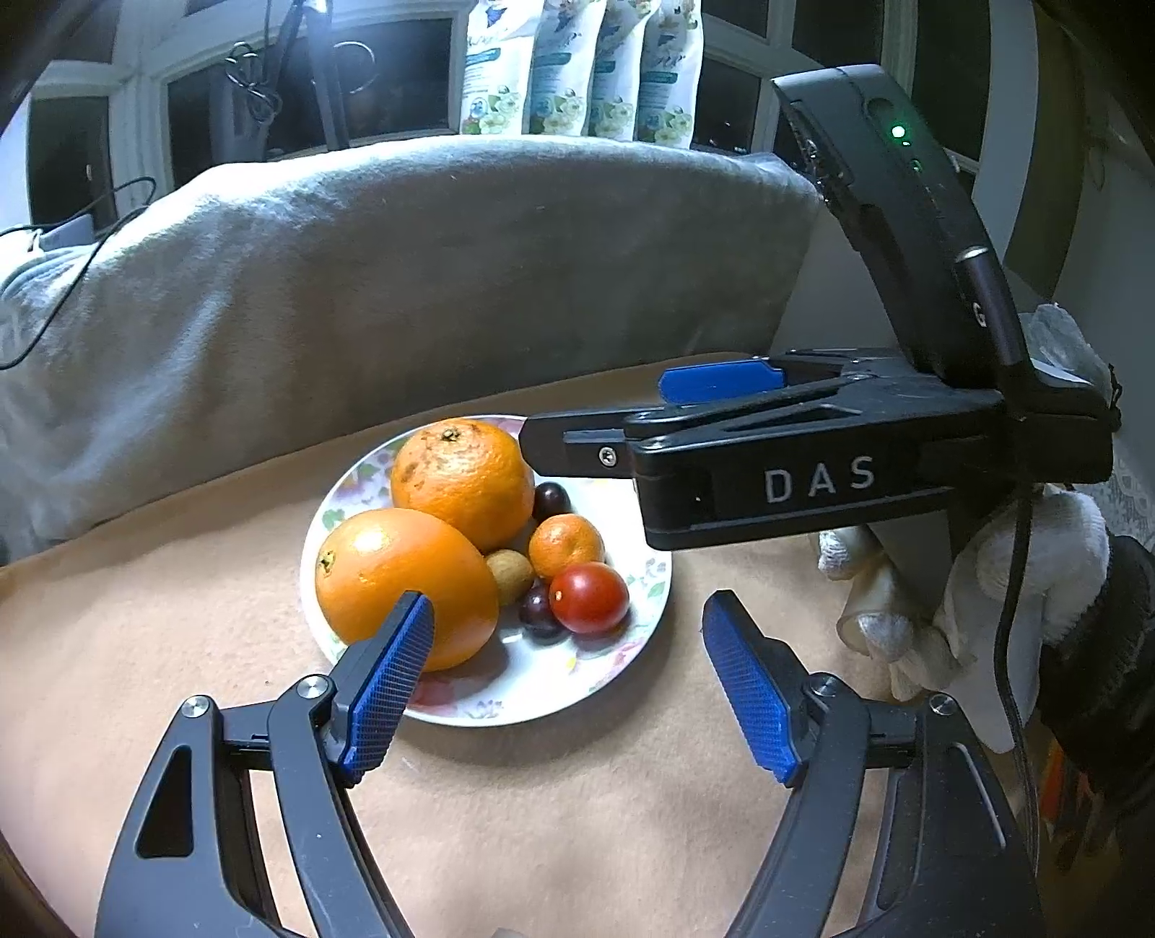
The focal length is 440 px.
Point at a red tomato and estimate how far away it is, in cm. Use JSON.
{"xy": [587, 594], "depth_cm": 17.1}
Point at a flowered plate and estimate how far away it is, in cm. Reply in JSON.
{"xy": [519, 679], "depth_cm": 16.9}
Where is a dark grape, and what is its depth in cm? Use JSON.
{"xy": [551, 499], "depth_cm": 23.0}
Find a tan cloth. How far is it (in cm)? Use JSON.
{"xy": [623, 815], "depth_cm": 14.0}
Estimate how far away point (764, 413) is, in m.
0.079
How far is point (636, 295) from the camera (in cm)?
29.6
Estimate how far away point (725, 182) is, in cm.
25.4
